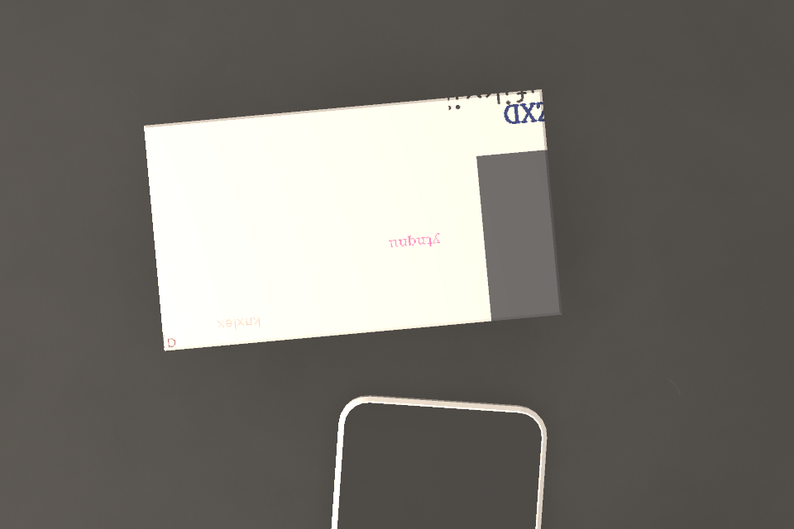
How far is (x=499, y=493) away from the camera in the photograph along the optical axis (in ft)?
1.692

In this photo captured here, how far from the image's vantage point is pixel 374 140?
445 millimetres

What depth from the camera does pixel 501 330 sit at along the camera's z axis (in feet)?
1.720

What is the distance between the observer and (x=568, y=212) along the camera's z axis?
1.720 ft

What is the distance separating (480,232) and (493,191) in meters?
0.013

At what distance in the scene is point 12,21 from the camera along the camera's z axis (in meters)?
0.524

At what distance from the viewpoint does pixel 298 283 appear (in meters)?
0.445

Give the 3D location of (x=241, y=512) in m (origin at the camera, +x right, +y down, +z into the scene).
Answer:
(-0.055, 0.087, 0.524)

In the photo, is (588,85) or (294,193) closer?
(294,193)

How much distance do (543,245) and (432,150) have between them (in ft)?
0.144

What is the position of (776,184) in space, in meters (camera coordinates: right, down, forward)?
(0.134, -0.028, 0.524)

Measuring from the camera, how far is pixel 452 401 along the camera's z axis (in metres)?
0.521

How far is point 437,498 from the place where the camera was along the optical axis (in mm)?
516

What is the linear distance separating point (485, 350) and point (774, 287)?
104 mm

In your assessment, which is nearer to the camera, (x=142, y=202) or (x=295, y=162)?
(x=295, y=162)

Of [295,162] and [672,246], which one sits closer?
[295,162]

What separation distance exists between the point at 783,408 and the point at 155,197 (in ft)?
0.767
